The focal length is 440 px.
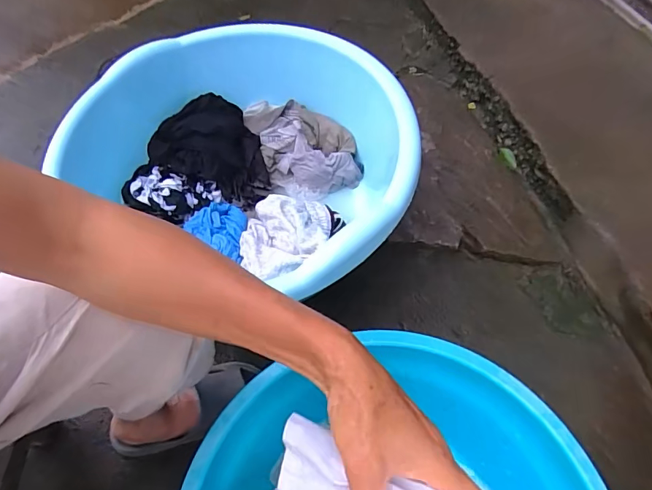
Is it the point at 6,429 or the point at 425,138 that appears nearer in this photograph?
the point at 6,429

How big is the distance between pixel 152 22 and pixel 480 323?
3.968 ft

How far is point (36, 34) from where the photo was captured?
1.265 m

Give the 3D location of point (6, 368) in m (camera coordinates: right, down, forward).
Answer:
(-0.262, 0.101, 0.346)

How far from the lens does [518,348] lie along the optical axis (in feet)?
2.417

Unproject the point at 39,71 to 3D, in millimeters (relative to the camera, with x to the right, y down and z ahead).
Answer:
(-779, -470, 1155)

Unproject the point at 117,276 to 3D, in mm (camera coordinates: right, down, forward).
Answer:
(-144, 21, 294)

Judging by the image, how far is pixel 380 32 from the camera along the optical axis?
1176 mm

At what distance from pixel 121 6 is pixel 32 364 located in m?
1.277

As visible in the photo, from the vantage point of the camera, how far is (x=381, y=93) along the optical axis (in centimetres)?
73.8

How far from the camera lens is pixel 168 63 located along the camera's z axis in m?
0.809

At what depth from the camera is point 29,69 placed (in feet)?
3.701

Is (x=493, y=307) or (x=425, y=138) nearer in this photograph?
(x=493, y=307)

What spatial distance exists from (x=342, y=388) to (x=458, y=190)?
0.693 meters

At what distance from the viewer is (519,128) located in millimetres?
936

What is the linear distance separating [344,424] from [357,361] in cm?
4.0

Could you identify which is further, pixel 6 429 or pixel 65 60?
pixel 65 60

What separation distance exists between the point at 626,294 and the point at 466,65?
2.061ft

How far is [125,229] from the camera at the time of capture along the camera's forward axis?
295 mm

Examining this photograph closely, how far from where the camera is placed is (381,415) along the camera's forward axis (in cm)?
27.9

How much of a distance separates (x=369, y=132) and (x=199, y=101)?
0.338 m

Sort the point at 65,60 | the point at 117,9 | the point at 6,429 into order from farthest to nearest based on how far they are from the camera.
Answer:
the point at 117,9, the point at 65,60, the point at 6,429

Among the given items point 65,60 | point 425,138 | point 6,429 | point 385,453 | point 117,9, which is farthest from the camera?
point 117,9
